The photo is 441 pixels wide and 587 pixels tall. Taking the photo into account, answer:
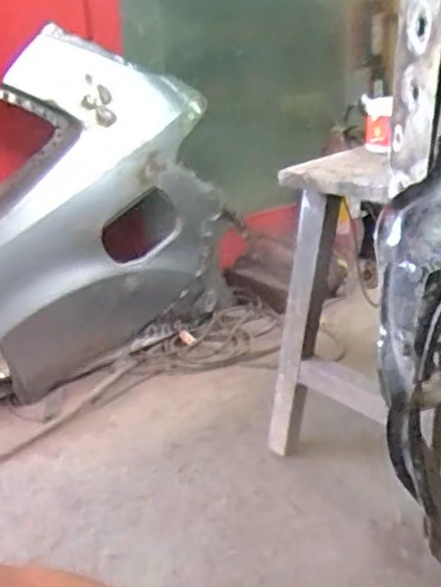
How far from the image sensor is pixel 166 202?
1660 mm

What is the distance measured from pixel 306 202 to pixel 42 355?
0.973 metres

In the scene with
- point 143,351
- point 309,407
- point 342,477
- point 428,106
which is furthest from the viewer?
point 143,351

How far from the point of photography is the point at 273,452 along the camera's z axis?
4.384 feet

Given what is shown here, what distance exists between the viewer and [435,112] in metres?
0.433

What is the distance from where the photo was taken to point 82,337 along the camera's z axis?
173.7 cm

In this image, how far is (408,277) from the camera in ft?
1.143

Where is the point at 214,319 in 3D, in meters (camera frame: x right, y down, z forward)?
(-0.020, 0.081, 1.926)

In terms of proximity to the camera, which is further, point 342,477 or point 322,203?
point 342,477

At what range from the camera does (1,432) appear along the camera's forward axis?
149.6 cm

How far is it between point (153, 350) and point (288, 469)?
588 millimetres

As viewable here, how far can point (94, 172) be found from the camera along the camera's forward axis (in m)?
1.681

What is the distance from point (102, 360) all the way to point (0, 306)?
1.005 feet

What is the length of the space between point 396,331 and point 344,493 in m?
0.947

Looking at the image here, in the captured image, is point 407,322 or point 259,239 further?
point 259,239

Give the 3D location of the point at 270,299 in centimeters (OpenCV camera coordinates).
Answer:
(15.1, 2.0, 196.6)

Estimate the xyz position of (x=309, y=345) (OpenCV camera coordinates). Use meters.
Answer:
(0.167, 0.099, 1.199)

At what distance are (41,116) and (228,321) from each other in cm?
79.1

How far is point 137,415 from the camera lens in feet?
5.228

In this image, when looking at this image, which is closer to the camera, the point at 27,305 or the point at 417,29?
the point at 417,29

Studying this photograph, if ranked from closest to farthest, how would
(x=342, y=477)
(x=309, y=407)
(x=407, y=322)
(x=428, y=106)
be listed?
(x=407, y=322) → (x=428, y=106) → (x=342, y=477) → (x=309, y=407)

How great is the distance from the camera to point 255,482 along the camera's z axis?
1.255m

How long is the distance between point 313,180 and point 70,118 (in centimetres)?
89.6
